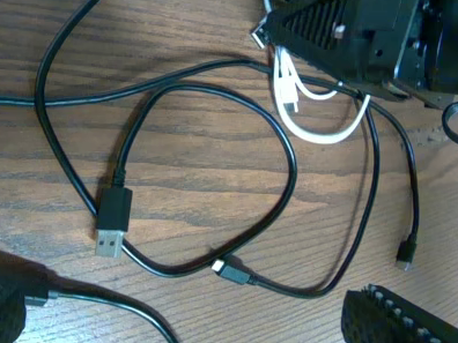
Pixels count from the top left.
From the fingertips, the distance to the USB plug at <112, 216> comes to 0.096 metres.
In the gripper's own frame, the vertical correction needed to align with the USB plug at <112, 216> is 0.027 metres down.
